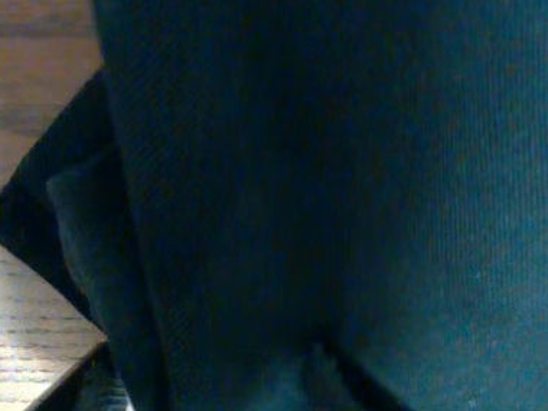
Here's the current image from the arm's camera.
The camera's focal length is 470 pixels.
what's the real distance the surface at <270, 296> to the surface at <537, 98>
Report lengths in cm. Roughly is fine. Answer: 6 centimeters.
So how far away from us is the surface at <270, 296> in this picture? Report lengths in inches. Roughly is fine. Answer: 3 inches.
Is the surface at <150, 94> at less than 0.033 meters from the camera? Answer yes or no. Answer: No.
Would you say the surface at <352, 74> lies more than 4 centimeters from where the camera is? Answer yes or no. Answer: Yes.
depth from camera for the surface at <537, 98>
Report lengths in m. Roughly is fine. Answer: 0.08 meters.
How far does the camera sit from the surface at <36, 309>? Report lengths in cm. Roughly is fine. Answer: 9 centimeters.
